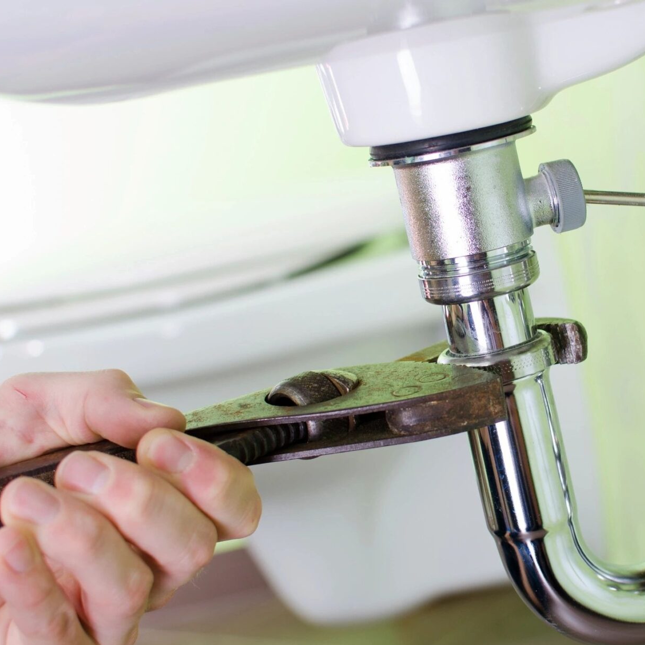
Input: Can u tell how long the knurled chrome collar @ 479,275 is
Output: 4.6 centimeters
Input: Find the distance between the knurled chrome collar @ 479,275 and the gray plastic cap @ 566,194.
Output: 4.8 centimeters
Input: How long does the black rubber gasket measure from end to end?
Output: 6.0 centimeters
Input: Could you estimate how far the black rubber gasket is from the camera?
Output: 52.5 centimeters
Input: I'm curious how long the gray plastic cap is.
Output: 2.7 centimeters
